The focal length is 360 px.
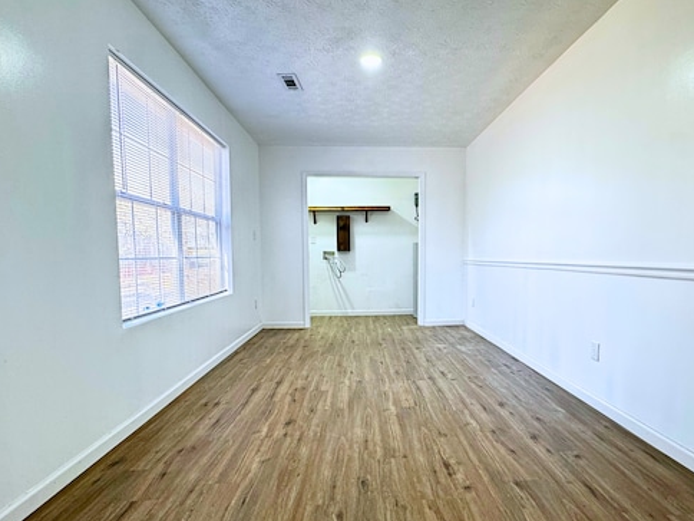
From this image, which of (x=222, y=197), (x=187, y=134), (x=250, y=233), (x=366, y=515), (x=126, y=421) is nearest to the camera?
(x=366, y=515)

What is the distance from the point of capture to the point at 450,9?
2152mm

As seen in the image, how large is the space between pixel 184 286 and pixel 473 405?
7.47 ft

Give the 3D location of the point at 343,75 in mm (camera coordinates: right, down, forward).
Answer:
(-9, -1431, 2965)

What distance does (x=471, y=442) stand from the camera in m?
1.76

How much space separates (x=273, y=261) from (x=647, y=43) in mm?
4225

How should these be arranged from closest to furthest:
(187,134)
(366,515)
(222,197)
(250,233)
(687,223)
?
(366,515), (687,223), (187,134), (222,197), (250,233)

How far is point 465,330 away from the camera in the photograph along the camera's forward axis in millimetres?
4590

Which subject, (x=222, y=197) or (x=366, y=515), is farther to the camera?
(x=222, y=197)

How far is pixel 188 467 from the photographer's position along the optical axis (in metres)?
1.67

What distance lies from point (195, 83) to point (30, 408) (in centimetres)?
253

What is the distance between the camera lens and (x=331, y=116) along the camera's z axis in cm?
387

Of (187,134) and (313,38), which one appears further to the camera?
(187,134)

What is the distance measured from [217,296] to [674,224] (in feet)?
11.0

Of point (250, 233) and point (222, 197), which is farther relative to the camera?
point (250, 233)

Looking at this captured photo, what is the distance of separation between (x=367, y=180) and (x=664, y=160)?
16.1 ft

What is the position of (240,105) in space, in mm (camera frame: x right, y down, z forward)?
(-989, -1452, 3672)

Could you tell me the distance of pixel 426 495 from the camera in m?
1.36

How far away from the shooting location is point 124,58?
215cm

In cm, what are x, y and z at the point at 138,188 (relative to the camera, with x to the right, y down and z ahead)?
(-123, -42, 233)

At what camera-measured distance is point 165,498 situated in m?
1.45

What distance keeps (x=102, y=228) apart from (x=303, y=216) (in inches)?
124

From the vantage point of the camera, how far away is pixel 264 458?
1.71m
